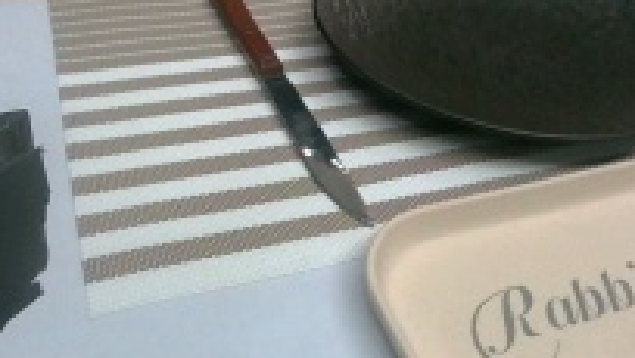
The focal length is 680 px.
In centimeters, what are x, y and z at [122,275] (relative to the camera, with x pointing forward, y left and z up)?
(24.0, 6.8, -3.3)

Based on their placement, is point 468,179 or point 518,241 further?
point 468,179

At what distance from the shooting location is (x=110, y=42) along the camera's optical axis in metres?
0.354

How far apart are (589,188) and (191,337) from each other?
0.559 feet

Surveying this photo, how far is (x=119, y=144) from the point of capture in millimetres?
292

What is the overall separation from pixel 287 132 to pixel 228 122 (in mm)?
28

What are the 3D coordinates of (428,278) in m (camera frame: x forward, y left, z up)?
(0.247, -0.039, -0.035)

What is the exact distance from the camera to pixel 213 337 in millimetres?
224

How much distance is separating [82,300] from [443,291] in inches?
4.88

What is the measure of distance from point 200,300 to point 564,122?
0.592 feet

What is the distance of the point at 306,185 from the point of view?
28.2cm

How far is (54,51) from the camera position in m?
0.343

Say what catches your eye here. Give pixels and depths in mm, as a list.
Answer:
- knife (281,94): 322 mm

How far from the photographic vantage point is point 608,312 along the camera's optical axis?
24.2 cm

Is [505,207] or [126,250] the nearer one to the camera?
[126,250]

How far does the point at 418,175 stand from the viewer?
0.958 feet

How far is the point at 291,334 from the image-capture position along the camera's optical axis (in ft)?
0.747

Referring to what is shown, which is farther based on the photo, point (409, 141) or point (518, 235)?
point (409, 141)
